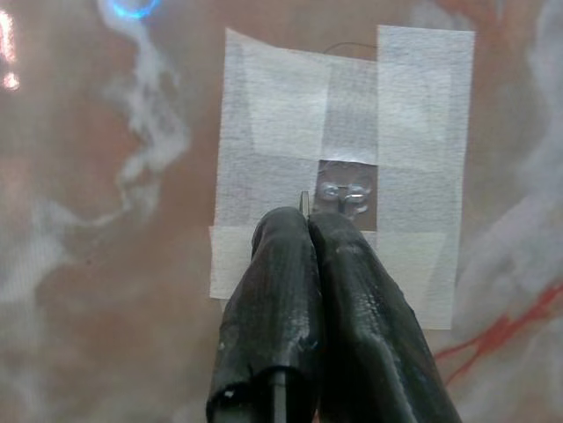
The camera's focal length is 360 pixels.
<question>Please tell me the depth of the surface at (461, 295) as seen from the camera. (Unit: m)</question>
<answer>Approximately 0.145m.</answer>
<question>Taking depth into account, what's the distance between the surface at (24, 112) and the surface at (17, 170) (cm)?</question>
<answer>roughly 2.0cm</answer>
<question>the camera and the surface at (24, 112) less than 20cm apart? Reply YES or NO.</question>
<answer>YES</answer>
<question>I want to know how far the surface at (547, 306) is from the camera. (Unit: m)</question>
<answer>I'd estimate 0.152m.</answer>
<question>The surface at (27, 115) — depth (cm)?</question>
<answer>Its depth is about 11.6cm.</answer>
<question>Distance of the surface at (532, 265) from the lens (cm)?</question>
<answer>The camera is 15.0cm from the surface at (532, 265).</answer>
